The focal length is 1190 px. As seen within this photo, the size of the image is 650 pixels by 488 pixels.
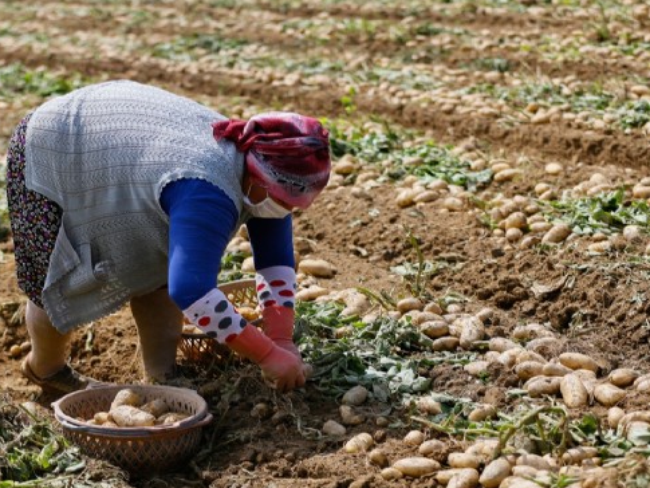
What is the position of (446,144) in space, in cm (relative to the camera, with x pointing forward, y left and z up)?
(590, -60, 49)

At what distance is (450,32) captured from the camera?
25.6 feet

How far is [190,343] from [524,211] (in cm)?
167

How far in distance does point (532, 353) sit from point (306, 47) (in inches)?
196

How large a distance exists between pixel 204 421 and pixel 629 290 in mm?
1570

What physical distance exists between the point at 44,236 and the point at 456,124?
9.97 ft

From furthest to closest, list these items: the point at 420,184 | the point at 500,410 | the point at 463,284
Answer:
the point at 420,184 → the point at 463,284 → the point at 500,410

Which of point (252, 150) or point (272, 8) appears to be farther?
point (272, 8)

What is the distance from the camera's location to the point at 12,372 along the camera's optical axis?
14.4 feet

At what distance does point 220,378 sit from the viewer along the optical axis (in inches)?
142

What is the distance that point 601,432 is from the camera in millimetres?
2938

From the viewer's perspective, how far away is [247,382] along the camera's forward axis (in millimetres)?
3526

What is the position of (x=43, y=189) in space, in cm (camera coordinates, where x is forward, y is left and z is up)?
(347, 82, 16)

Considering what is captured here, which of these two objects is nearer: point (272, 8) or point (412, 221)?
point (412, 221)

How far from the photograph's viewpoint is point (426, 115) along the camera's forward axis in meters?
6.30

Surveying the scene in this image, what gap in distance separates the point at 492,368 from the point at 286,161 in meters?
0.87

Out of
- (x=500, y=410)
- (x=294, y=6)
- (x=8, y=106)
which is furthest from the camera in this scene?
(x=294, y=6)

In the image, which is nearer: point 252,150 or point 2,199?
point 252,150

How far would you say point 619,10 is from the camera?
7494 mm

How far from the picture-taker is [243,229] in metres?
5.09

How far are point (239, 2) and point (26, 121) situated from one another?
658 centimetres

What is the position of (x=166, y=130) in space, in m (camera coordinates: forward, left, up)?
(3.34, 0.44, 0.32)

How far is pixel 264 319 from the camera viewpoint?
11.5 ft
